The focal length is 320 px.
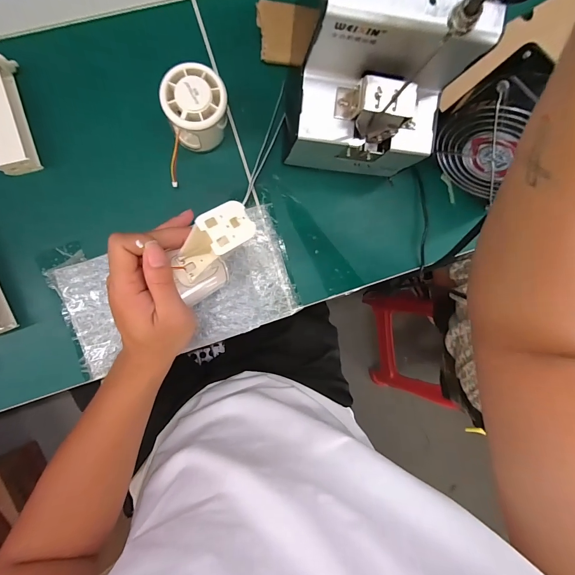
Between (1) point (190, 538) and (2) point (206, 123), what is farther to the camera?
(2) point (206, 123)

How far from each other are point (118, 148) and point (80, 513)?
351mm

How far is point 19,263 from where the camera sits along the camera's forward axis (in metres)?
0.311

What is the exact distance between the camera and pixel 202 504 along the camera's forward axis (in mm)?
283

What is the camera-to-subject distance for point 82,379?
1.046ft

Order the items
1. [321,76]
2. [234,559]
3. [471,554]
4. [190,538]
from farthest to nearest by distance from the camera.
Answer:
[321,76]
[190,538]
[234,559]
[471,554]

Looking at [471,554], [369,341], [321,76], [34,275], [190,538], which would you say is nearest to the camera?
[471,554]

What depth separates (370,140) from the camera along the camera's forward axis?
0.960ft

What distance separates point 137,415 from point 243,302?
0.495ft

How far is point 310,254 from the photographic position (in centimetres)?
36.0

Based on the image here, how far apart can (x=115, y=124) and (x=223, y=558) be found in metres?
0.394

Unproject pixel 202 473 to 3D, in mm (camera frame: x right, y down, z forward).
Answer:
(-85, 184, 314)

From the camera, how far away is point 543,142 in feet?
0.546

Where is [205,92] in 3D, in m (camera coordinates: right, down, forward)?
(-0.073, -0.170, 0.281)

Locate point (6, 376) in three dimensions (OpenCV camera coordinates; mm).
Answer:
(-286, 90, 309)

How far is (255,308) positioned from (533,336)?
0.765 ft

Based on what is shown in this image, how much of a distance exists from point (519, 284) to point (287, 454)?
0.231 meters

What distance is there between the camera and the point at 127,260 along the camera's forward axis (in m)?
0.241

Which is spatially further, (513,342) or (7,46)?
(7,46)

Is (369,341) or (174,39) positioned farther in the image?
(369,341)

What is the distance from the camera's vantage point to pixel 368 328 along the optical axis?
1066 mm

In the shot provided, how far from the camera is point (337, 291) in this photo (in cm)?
36.4

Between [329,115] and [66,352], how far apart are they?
0.339 metres
